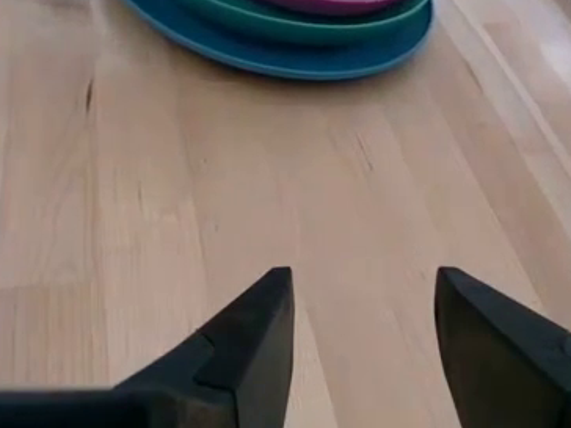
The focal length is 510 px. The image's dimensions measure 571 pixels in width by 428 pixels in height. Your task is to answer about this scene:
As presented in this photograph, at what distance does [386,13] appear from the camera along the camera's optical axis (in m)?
0.367

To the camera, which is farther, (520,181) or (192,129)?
(520,181)

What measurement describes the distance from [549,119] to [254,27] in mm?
237

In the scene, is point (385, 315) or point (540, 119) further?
point (540, 119)

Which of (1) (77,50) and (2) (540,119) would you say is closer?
(1) (77,50)

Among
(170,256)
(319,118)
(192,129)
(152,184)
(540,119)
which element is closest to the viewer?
(170,256)

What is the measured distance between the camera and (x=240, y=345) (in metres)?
0.071

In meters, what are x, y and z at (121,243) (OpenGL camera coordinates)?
(-0.080, -0.015, -0.254)

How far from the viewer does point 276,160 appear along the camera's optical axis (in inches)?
11.96

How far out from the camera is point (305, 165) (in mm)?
307

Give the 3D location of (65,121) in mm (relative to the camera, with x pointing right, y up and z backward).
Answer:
(-122, 51, -291)

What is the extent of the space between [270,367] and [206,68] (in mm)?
292

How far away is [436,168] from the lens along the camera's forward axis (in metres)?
0.327

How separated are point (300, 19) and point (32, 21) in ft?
0.564

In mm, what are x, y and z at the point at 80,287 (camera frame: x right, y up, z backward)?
(-93, -34, -236)

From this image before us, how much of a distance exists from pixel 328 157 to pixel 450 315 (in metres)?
0.227

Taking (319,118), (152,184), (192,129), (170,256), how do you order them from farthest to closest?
(319,118) → (192,129) → (152,184) → (170,256)

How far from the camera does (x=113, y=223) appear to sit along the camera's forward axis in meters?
0.259

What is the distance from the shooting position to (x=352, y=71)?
34.4cm

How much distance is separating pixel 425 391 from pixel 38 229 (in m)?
0.200

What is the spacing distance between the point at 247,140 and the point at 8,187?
12.8 centimetres

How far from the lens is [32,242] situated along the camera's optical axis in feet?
0.805

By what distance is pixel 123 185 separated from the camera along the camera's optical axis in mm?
274
